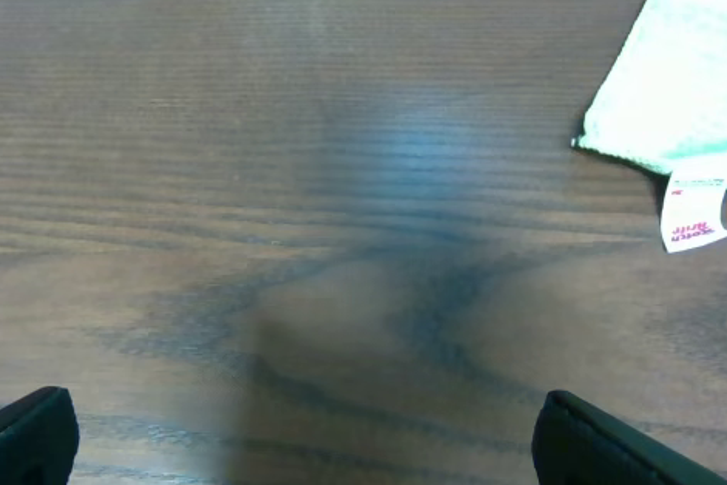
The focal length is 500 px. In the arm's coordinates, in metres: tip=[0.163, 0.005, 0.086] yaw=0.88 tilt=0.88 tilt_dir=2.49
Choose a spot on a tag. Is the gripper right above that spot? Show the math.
Tag: pixel (692, 229)
Spot straight below the gripper: (309, 437)
Offset right in the picture ~ 0.162 m
Offset up in the picture ~ 0.082 m
Picture right, in the arm's axes = (cos(yaw), sin(yaw)) = (cos(0.88), sin(0.88)) = (0.637, 0.771)
Picture up, in the arm's axes = (-sin(yaw), cos(yaw)) = (-0.771, 0.637)
Move = offset right * picture right + offset up * picture up = 0.162 * (0.637, 0.771) + 0.082 * (-0.771, 0.637) = (0.040, 0.177) m
Goal = tip + move = (0.163, 0.005) + (0.040, 0.177) = (0.203, 0.182) m
Length of the move = sqrt(0.040**2 + 0.177**2) = 0.181 m
Lined up (within 0.02 m)? 0.181 >= 0.02, so no
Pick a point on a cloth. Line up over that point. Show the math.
Cloth: pixel (692, 99)
Spot straight below the gripper: (309, 437)
Offset right in the picture ~ 0.181 m
Offset up in the picture ~ 0.148 m
Picture right, in the arm's axes = (cos(yaw), sin(yaw)) = (cos(0.88), sin(0.88)) = (0.637, 0.771)
Picture up, in the arm's axes = (-sin(yaw), cos(yaw)) = (-0.771, 0.637)
Move = offset right * picture right + offset up * picture up = 0.181 * (0.637, 0.771) + 0.148 * (-0.771, 0.637) = (0.001, 0.234) m
Goal = tip + move = (0.163, 0.005) + (0.001, 0.234) = (0.164, 0.239) m
Length of the move = sqrt(0.001**2 + 0.234**2) = 0.234 m
Lined up before the move (within 0.02 m)? 0.234 >= 0.02, so no
